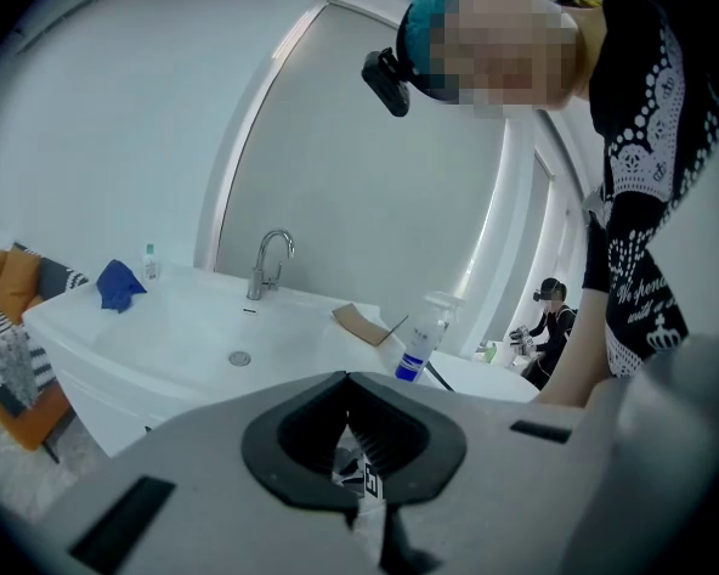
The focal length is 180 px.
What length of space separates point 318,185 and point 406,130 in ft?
1.97

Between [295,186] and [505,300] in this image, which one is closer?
[295,186]

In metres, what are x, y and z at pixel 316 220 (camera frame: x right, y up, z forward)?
(-0.202, 0.317, 0.819)

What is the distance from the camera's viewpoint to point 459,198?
106.9 cm

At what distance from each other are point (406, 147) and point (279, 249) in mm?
868

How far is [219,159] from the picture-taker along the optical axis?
48.5 cm

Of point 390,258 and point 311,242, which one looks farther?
point 390,258

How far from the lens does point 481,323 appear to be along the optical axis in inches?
48.62

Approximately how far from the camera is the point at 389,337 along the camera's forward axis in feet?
2.10

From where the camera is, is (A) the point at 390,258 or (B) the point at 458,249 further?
(B) the point at 458,249

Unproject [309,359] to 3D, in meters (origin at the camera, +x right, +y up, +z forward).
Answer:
(-0.125, -0.182, 0.434)

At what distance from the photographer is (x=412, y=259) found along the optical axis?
107.5cm

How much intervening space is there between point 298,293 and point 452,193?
1100mm

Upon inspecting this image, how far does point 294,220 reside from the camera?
2.572ft

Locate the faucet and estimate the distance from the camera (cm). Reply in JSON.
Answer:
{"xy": [255, 285], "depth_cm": 57.1}

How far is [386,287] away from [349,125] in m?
0.89

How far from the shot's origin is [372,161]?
816mm

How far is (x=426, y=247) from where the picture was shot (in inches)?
42.76
